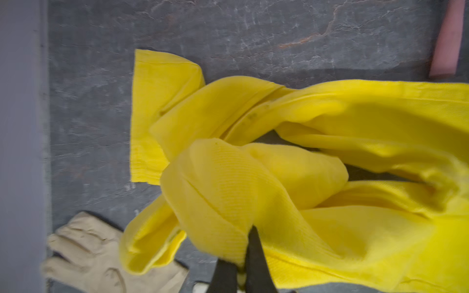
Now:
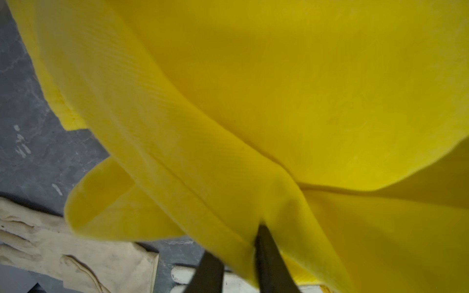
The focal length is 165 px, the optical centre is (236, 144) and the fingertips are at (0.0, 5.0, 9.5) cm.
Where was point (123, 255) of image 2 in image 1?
[161, 270]
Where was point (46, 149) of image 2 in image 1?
[146, 187]
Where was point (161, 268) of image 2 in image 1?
[184, 285]
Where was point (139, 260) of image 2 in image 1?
[174, 274]
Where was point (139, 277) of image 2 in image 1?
[165, 291]
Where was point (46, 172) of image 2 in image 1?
[136, 201]
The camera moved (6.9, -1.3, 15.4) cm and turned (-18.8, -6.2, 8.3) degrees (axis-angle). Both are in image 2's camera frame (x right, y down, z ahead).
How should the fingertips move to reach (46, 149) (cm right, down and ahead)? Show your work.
Same point in image 1: (146, 187)
Lens distortion: small
Without the rotation = (146, 187) rotated by (18.8, 6.2, -8.3) degrees = (174, 141)
Parallax in x = 174 − 46 = 128 px
Pixels from centre = 174 − 236 = -62 px
Depth = (focal length × move right − pixels from centre × move ahead) ÷ parallax = (165 × 6.9 − (-62) × 15.4) ÷ 128 = (1138.5 − (-954.8)) ÷ 128 = 2093.3 ÷ 128 = 16.4 cm
Right of the camera = (x − centre x) × depth ÷ focal length = (46 − 236) × 16.4 ÷ 165 = -18.9 cm
Down from the camera = (y − centre y) × depth ÷ focal length = (149 − 144) × 16.4 ÷ 165 = 0.5 cm
From the fingertips = (right, down, depth) − fingertips = (-18.9, 0.5, 16.4) − (0.0, 5.0, 9.5) = (-18.9, -4.5, 6.9) cm
Between the fingers? no
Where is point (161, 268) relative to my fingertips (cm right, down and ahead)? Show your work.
Same point in image 1: (184, 285)
Lens distortion: small
Without the rotation = (184, 285) rotated by (18.8, 6.2, -8.3) degrees = (224, 212)
Parallax in x = 224 − 161 = 63 px
Pixels from centre = 224 − 236 = -12 px
Depth = (focal length × move right − pixels from centre × move ahead) ÷ parallax = (165 × 6.9 − (-12) × 15.4) ÷ 63 = (1138.5 − (-184.8)) ÷ 63 = 1323.3 ÷ 63 = 21.0 cm
Right of the camera ≈ -9.6 cm
Down from the camera ≈ 14.8 cm
From the fingertips = (right, down, depth) − fingertips = (-9.6, 14.8, 21.0) − (0.0, 5.0, 9.5) = (-9.6, 9.8, 11.5) cm
Between the fingers? no
